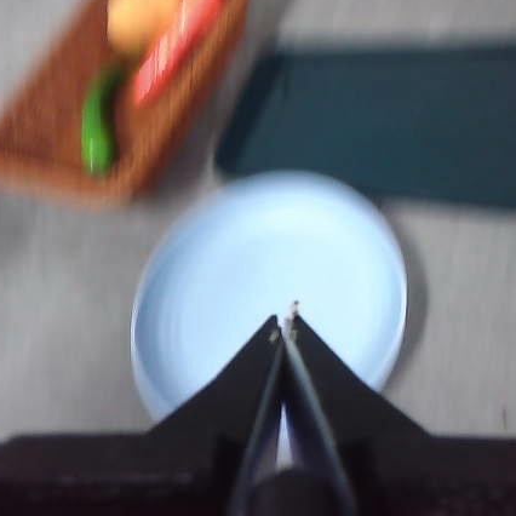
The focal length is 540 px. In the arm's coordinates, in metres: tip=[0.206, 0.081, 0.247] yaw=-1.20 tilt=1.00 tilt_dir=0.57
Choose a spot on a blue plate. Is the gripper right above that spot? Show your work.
Blue plate: pixel (264, 263)
Where the gripper would land: (403, 503)
Offset right in the picture ≈ -0.086 m
Offset up in the picture ≈ 0.167 m
Picture right, in the arm's axes = (cos(yaw), sin(yaw)) = (cos(-1.20), sin(-1.20)) = (0.362, -0.932)
Picture up, in the arm's axes = (-sin(yaw), cos(yaw)) = (0.932, 0.362)
Move = offset right * picture right + offset up * picture up = -0.086 * (0.362, -0.932) + 0.167 * (0.932, 0.362) = (0.125, 0.141) m
Goal = tip + move = (0.206, 0.081) + (0.125, 0.141) = (0.331, 0.222) m
Distance to move = sqrt(0.125^2 + 0.141^2) = 0.188 m
Lined up (within 0.02 m)? 0.188 >= 0.02, so no
